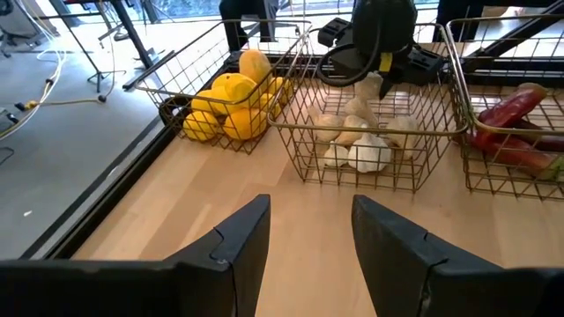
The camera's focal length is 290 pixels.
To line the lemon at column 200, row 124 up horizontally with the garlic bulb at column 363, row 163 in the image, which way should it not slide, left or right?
Left
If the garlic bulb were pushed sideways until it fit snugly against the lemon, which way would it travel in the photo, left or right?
Left
